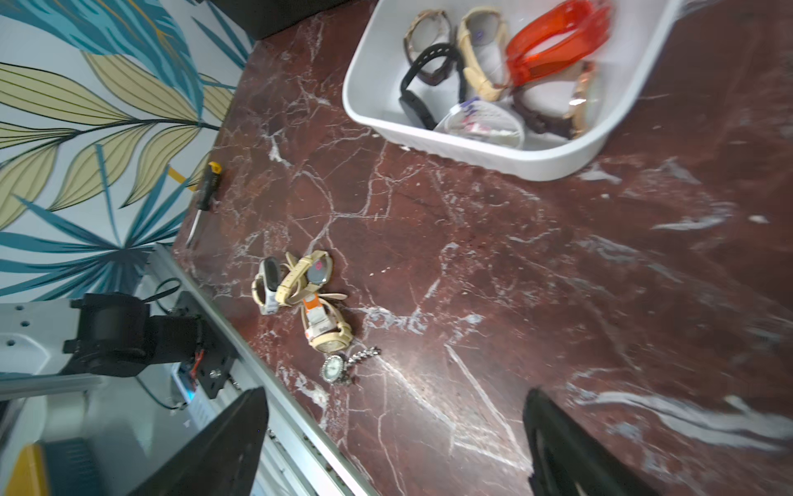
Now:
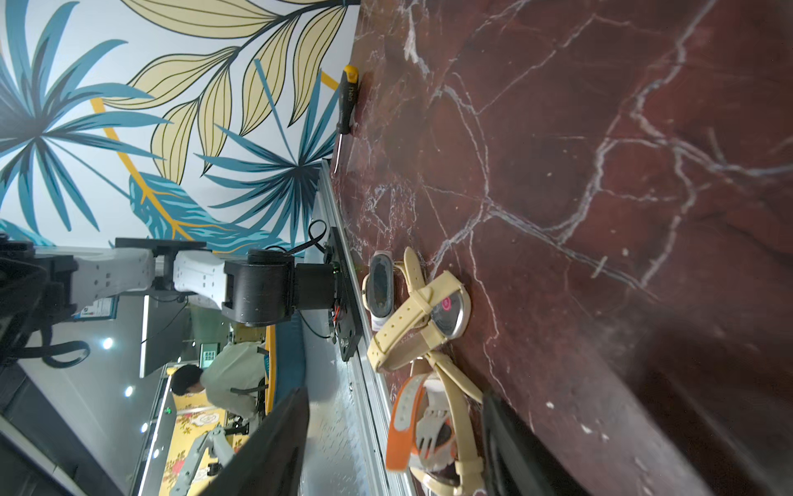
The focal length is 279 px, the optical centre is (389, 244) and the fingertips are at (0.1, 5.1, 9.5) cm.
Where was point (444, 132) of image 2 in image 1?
[304, 191]
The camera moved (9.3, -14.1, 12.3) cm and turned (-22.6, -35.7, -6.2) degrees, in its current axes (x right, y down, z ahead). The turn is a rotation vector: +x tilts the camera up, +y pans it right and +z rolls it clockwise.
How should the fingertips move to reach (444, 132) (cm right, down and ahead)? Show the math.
Match in image 1: (304, 191)
Lens distortion: small
With the camera's turn undone = (304, 191) rotated by (22.6, 35.7, 6.2) degrees = (502, 54)
Disparity in y = 54 - 132 = -78 px
Pixels from centre = 54 - 244 = -190 px
Depth = (focal length × move down - pixels from centre × move ahead) / disparity = (279 × (-14.1) - (-190) × 12.3) / (-78) = (-3933.9 - (-2337)) / (-78) = -1596.9 / (-78) = 20.5 cm
Right of the camera ≈ 4.0 cm
Down from the camera ≈ -7.6 cm
From the fingertips = (right, down, depth) - fingertips = (4.0, -7.6, 20.5) - (0.1, 5.1, 9.5) = (3.9, -12.7, 11.0) cm
Would closing now pinch that exact spot? no
